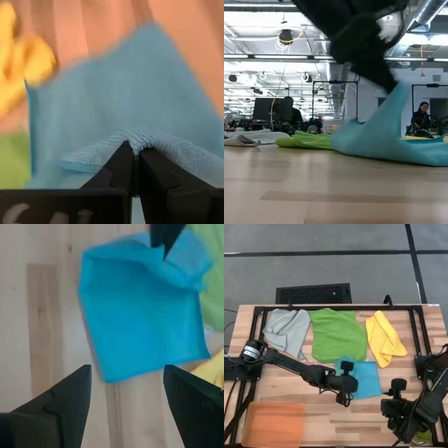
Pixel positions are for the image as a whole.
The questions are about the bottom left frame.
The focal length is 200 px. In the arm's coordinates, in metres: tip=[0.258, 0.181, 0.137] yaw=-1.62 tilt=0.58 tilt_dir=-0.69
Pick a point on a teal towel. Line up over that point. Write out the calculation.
Teal towel: at (139, 311)
Where the gripper would land: (72, 363)
Gap right in the image ≈ 0.095 m
Gap up in the image ≈ 0.074 m
Image right, in the arm's axes = (cos(yaw), sin(yaw)) = (cos(-1.62), sin(-1.62)) = (-0.049, -0.999)
Image up, in the arm's axes = (-sin(yaw), cos(yaw)) = (0.999, -0.049)
Move = gap right × image right + gap up × image up = 0.095 × (-0.049, -0.999) + 0.074 × (0.999, -0.049) = (0.069, -0.099) m
Goal = tip + move = (0.258, 0.181) + (0.069, -0.099) = (0.327, 0.082) m
Distance to move = √(0.069² + (-0.099)²) = 0.121 m
Lined up to begin with (within 0.02 m)? 0.121 ≥ 0.02, so no
